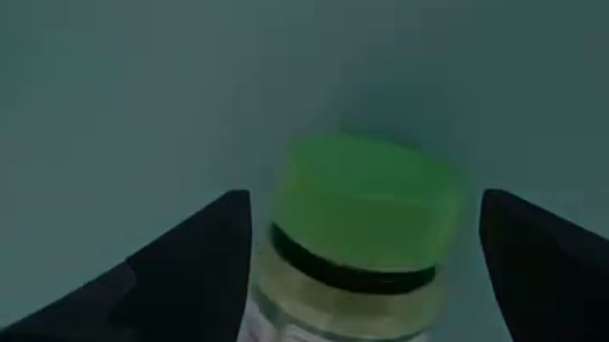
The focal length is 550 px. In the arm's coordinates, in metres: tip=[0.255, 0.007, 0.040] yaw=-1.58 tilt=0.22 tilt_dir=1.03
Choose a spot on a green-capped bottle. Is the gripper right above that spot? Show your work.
Green-capped bottle: pixel (351, 270)
Going straight down, the gripper lands at: (376, 184)
Error right in the image ~ -0.005 m
Error up in the image ~ -0.020 m
Image right, in the arm's axes = (cos(yaw), sin(yaw)) = (cos(-1.58), sin(-1.58)) = (-0.009, -1.000)
Image up, in the arm's axes = (-sin(yaw), cos(yaw)) = (1.000, -0.009)
Move = error right * image right + error up * image up = -0.005 * (-0.009, -1.000) + (-0.020) * (1.000, -0.009) = (-0.020, 0.005) m
Goal = tip + move = (0.255, 0.007) + (-0.020, 0.005) = (0.235, 0.012) m
Length of the move = sqrt((-0.020)**2 + 0.005**2) = 0.021 m
Lined up (within 0.02 m)? 0.021 >= 0.02, so no
